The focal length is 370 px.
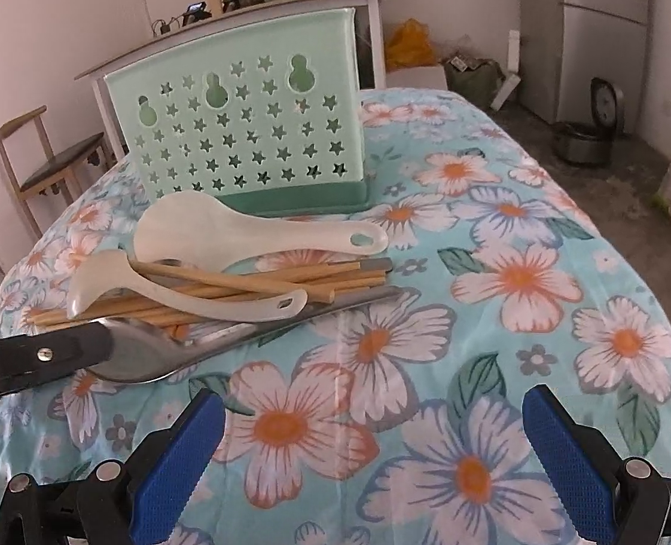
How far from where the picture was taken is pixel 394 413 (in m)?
0.134

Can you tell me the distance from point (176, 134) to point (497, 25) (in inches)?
92.81

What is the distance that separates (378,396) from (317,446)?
0.106 feet

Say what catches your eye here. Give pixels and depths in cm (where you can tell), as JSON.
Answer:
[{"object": "mint-green holder", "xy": [241, 138], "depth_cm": 23.8}, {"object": "fridge", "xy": [600, 7]}, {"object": "spoon", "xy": [152, 363], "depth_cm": 16.0}, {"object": "wooden chair", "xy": [50, 162]}]

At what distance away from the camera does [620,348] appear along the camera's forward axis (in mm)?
132

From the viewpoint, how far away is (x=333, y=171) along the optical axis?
9.83 inches

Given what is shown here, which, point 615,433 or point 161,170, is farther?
point 161,170

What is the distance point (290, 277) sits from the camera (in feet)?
0.658

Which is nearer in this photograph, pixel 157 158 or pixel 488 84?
pixel 157 158

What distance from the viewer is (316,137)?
23.5 centimetres

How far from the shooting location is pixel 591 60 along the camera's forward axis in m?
1.333

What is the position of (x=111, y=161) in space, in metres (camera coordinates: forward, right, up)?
(1.552, -1.144, 0.566)

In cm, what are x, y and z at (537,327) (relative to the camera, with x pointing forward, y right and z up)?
(15.3, 9.4, -2.5)

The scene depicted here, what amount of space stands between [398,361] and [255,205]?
16.9cm

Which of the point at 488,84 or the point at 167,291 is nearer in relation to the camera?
the point at 167,291

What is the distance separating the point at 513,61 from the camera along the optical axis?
1793 mm

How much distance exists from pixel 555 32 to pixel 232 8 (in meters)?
1.578

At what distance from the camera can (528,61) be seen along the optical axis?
1723mm
